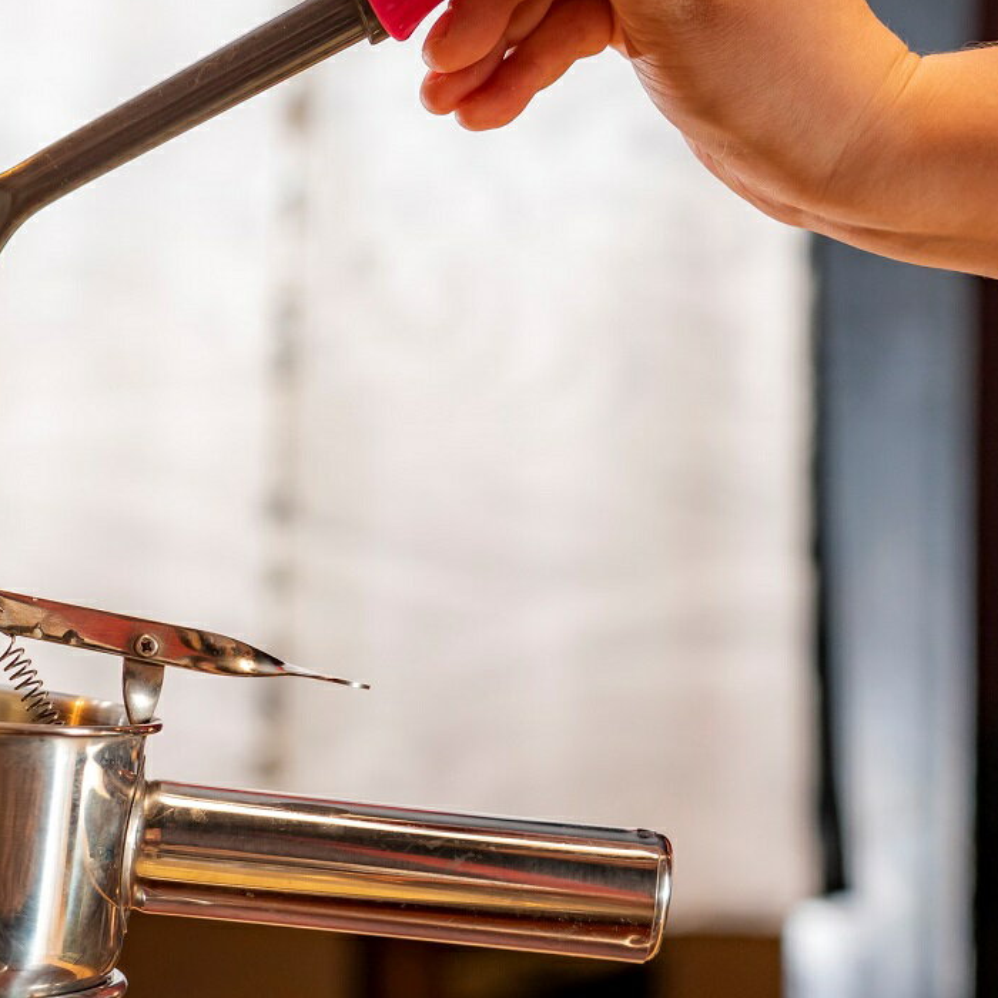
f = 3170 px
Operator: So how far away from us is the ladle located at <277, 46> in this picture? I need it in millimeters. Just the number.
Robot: 735
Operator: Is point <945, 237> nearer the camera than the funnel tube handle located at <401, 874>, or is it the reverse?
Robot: funnel tube handle located at <401, 874>
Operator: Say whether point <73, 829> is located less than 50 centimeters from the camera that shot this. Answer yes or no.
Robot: No.
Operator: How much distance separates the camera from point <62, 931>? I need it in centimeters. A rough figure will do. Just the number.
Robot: 68
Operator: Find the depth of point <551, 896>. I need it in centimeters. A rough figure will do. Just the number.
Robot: 68
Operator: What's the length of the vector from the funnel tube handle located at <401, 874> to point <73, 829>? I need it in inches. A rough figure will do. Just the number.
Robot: 3
